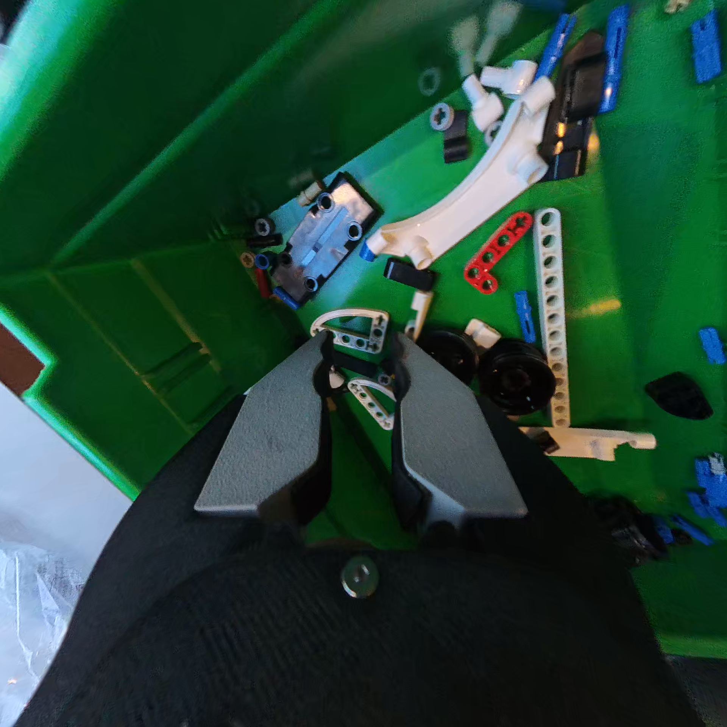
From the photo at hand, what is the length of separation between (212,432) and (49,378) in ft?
0.167

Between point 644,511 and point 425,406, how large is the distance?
184 mm

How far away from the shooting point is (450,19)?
0.068m

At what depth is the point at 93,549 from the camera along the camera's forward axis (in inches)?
9.62

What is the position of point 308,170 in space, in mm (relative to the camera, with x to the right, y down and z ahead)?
(-21, -72, 114)

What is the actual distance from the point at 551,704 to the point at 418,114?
0.153 meters

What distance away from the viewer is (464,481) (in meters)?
0.069

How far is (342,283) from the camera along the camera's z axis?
0.498 ft

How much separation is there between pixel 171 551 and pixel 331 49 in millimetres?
102

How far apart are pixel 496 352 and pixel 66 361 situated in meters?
0.155

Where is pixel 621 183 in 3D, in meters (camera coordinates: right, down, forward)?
(0.091, -0.064, 0.108)

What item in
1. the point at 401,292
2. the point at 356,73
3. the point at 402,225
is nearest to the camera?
the point at 356,73

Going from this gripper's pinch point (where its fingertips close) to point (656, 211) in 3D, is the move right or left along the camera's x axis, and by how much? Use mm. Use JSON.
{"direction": "right", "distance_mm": 106}

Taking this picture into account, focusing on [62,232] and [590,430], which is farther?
[590,430]

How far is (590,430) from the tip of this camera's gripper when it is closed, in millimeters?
124

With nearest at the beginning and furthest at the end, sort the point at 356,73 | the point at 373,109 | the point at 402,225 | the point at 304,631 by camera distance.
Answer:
1. the point at 304,631
2. the point at 356,73
3. the point at 373,109
4. the point at 402,225

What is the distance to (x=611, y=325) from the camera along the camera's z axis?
5.21 inches

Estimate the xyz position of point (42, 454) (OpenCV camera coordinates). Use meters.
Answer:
(-0.220, 0.062, 0.209)

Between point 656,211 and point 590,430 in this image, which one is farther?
point 590,430

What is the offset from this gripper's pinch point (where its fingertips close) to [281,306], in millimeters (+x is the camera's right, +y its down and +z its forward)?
(-44, -16, 14)

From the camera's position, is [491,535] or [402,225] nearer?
[491,535]

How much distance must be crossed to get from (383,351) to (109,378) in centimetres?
11.5

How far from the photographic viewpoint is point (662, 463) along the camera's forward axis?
0.159 metres

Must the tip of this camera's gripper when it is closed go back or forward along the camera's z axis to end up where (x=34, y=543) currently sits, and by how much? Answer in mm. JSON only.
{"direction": "forward", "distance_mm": 82}

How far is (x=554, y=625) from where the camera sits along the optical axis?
4.5 cm

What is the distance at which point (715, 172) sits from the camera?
101 mm

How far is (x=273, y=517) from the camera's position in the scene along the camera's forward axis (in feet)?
0.210
